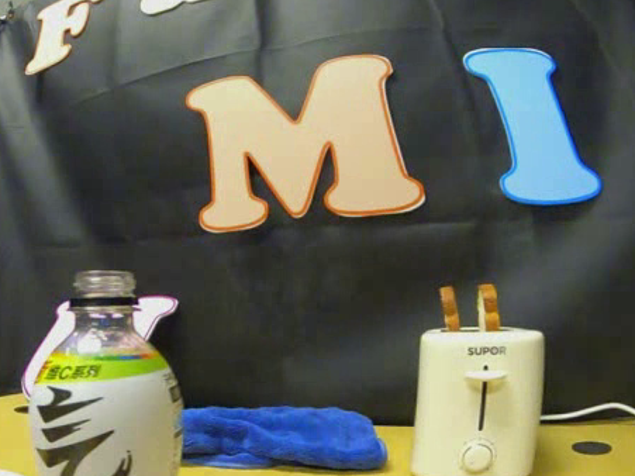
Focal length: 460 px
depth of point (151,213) Close to 83.6 centimeters.
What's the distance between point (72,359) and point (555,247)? Around 66.7 centimeters, point to point.
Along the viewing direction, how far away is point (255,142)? Roughly 80.0 centimeters from the viewpoint.
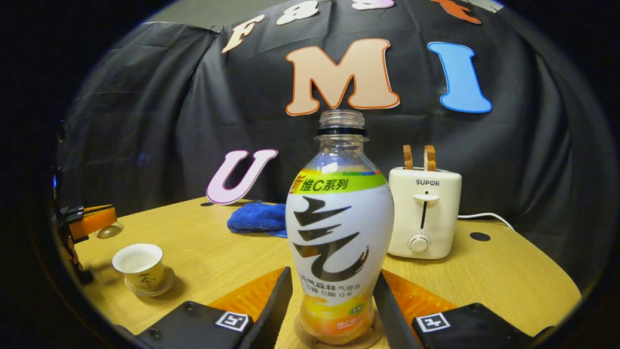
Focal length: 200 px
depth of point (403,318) Close to 6.1 centimeters.
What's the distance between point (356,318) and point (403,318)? Around 5.8 centimeters, point to point.
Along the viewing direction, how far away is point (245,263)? Roughly 28.9 centimeters from the viewpoint.
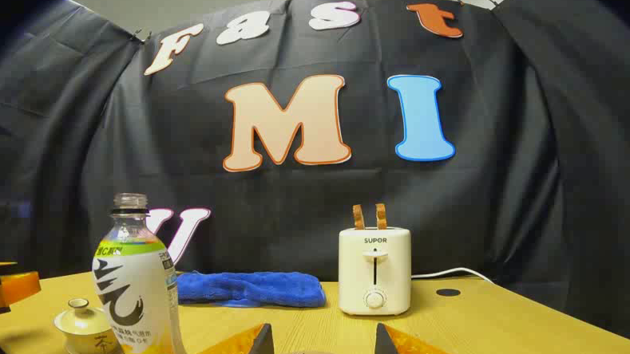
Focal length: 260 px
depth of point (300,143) Close to 75.1 centimeters.
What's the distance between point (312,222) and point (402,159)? Around 31.6 centimeters, point to point.
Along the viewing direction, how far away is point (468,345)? Roughly 21.8 centimeters from the viewpoint.
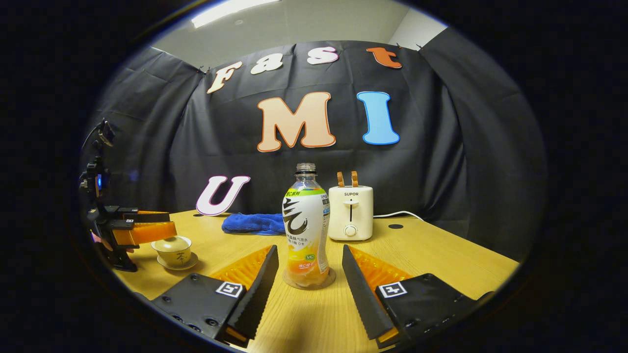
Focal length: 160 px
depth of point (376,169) Close to 63.1 centimeters.
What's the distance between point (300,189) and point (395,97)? Around 71.4 centimeters, point to point.
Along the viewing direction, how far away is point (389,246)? Roughly 34.5 centimeters from the viewpoint.
